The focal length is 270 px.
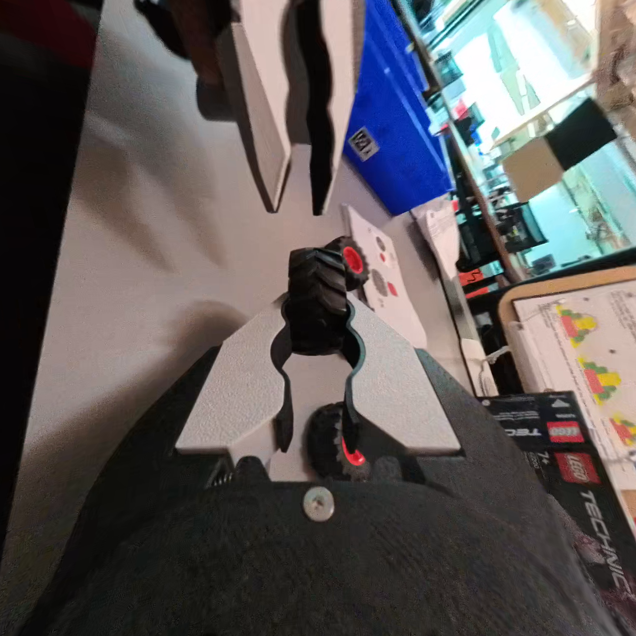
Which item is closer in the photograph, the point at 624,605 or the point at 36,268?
the point at 36,268

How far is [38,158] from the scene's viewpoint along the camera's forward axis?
0.13m

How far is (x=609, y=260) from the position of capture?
0.68 meters

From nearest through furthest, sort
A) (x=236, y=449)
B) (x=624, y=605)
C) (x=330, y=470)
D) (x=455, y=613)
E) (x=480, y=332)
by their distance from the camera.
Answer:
1. (x=455, y=613)
2. (x=236, y=449)
3. (x=330, y=470)
4. (x=624, y=605)
5. (x=480, y=332)

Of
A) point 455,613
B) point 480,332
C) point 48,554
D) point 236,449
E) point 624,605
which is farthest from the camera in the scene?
point 480,332

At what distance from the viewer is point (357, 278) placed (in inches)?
10.54

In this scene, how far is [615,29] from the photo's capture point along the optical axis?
4.28 metres

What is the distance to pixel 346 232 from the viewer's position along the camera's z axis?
334mm

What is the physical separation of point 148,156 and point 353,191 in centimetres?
28.9

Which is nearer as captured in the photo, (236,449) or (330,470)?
(236,449)

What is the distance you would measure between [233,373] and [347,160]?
16.96 inches

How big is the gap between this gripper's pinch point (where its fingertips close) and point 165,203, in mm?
115

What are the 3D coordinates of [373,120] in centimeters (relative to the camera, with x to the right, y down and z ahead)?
(7.7, -27.4, 37.0)

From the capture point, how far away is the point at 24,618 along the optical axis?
87 mm

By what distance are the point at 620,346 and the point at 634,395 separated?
2.79 inches

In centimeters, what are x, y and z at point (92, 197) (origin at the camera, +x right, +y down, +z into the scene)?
(-12.0, -6.4, 14.1)

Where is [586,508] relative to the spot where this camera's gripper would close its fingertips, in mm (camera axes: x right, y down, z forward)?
(290, 220, 135)

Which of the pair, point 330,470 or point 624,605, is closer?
point 330,470

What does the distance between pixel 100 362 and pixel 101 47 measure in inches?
8.20

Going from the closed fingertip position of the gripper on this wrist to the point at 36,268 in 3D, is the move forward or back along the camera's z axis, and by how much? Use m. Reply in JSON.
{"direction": "back", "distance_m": 0.036}

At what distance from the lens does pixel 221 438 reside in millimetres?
64

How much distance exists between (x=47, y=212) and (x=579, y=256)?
22.282 ft

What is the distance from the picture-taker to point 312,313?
4.54 inches

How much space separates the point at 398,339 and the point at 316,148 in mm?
116

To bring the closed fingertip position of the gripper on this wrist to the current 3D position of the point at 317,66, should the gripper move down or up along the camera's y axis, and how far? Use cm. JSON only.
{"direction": "up", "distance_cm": 11.3}

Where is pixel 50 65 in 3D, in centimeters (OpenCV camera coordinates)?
(-15.6, -14.7, 15.5)

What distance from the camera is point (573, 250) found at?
189.19 inches
